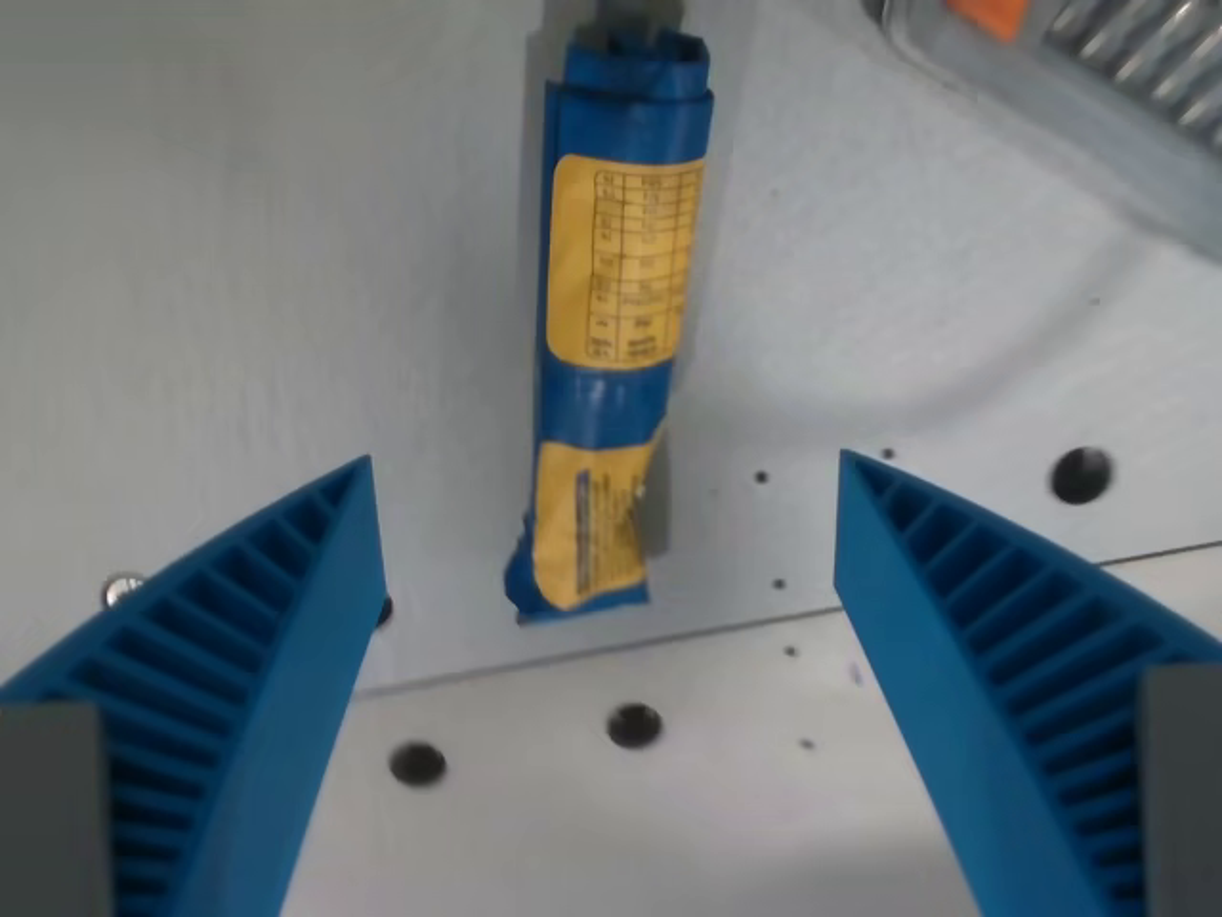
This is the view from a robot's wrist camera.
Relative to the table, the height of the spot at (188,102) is zero centimetres.
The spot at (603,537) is three centimetres above the table.
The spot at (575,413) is three centimetres above the table.
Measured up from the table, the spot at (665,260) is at three centimetres.
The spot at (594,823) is zero centimetres above the table.
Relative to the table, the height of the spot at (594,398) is three centimetres.
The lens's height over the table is twenty-nine centimetres.
